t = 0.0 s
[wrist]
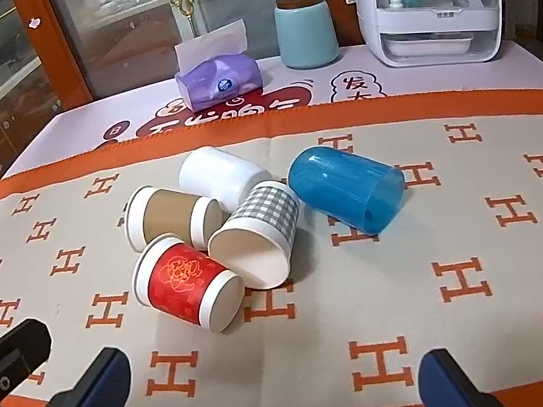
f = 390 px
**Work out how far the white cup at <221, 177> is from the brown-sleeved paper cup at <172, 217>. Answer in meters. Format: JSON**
{"answer_m": 0.070}

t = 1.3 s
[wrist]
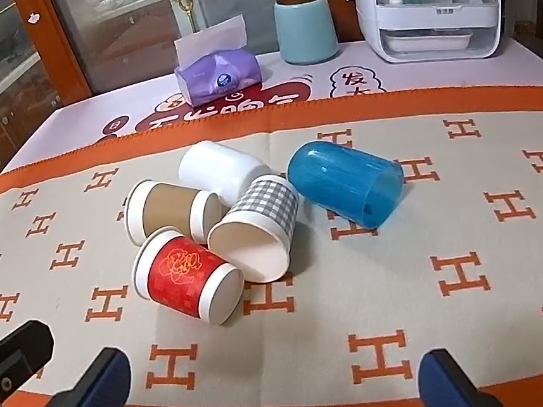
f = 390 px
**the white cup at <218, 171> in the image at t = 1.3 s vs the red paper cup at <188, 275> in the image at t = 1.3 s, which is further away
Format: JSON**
{"answer": "white cup"}

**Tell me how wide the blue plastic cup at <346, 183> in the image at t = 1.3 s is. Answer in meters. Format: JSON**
{"answer_m": 0.065}

